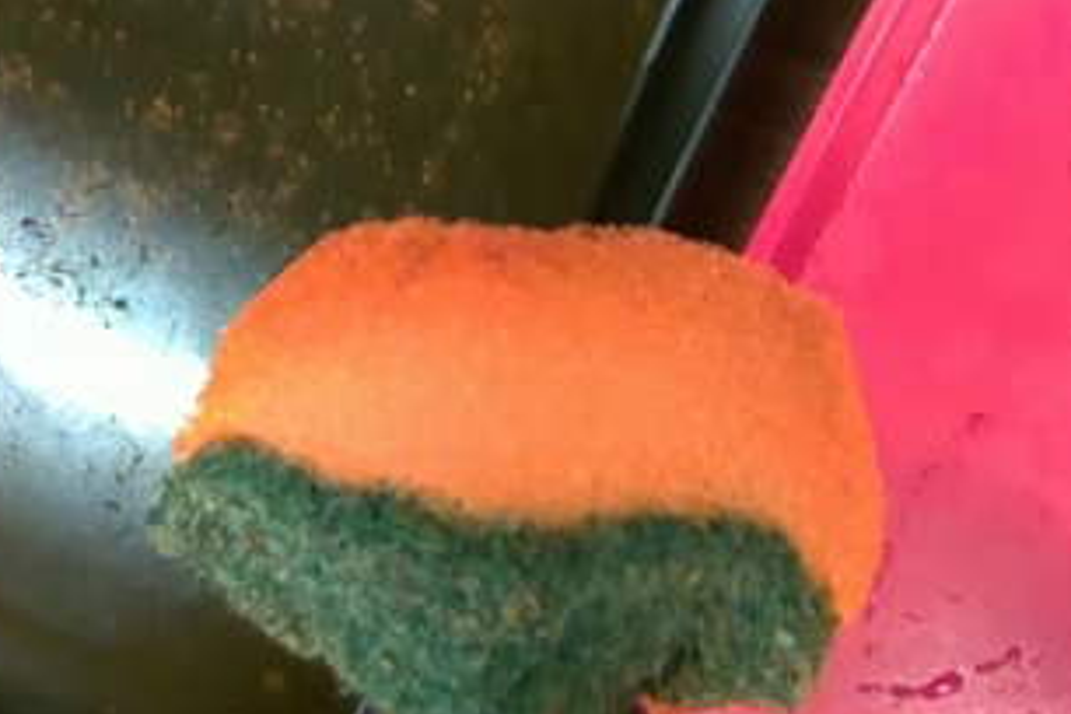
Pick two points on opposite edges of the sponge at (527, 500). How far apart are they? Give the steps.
Physical size ≈ 4.0 cm
Opposite edges: (340, 676), (769, 273)
Size in the image = √((769 − 340)² + (676 − 273)²) = 589 px
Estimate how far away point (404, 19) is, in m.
0.201
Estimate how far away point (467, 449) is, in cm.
6.8
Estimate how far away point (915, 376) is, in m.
0.209
